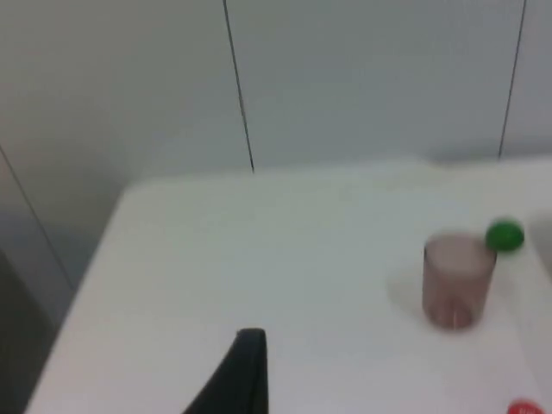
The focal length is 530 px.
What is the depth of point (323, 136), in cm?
86.4
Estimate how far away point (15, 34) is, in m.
0.75
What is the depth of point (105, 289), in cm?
69.1
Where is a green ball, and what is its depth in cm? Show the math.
Location: (504, 236)
Edges: (504, 219), (504, 251)
Size in the image = 251 - 219 = 32 px
Physical size ≈ 4.0 cm
Depth = focal length · physical size / size in the image = 530 · 4.0 / 32 = 66.2 cm
